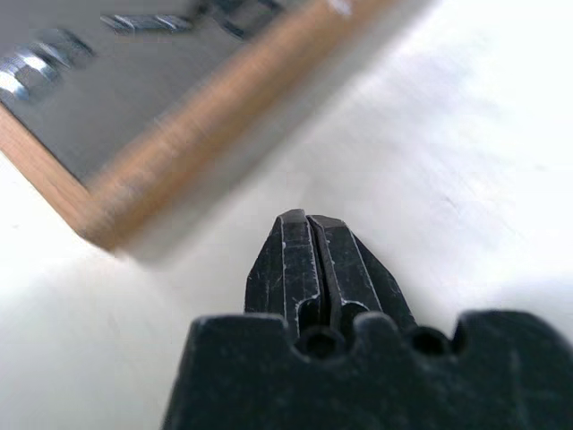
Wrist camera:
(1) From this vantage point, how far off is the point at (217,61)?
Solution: 12.5 centimeters
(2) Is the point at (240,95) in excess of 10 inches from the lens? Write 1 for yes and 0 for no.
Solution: 0
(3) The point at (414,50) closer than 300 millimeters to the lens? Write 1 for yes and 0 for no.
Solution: 1
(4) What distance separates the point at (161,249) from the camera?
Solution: 11.2 centimeters
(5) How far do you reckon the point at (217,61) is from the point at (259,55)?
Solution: 1.6 centimeters
